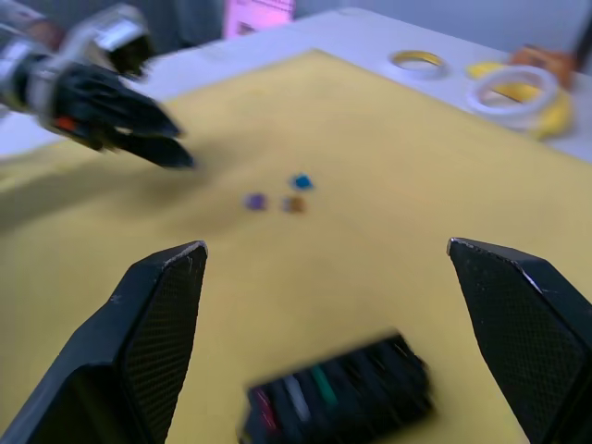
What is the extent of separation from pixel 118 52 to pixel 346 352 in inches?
12.38

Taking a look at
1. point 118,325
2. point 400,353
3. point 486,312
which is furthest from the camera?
point 400,353

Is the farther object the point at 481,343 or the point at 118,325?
the point at 481,343

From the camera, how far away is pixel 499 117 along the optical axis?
1.416 ft

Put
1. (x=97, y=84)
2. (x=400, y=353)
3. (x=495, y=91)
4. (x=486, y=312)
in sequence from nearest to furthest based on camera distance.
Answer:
(x=486, y=312) < (x=400, y=353) < (x=97, y=84) < (x=495, y=91)

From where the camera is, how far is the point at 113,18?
32.2 cm

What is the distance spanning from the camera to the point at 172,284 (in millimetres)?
76

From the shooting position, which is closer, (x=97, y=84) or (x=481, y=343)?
(x=481, y=343)

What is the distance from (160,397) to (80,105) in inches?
11.37

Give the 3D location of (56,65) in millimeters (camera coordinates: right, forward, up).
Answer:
(-193, 290, 124)

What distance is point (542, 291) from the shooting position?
0.066 metres

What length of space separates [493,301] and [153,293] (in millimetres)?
72

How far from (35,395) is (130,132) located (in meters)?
0.302

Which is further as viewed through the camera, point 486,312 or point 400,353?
point 400,353

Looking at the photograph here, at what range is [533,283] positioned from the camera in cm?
6.8

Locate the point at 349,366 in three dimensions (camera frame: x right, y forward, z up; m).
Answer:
(0.027, 0.188, -0.077)

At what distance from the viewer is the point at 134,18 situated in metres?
0.322

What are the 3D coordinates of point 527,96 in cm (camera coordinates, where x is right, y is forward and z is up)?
(30.3, 47.2, 16.0)

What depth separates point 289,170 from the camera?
0.366 meters

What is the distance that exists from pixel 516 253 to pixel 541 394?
1.15 inches

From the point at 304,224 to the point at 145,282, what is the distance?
24.2 centimetres

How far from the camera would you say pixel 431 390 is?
0.198m

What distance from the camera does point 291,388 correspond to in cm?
18.0
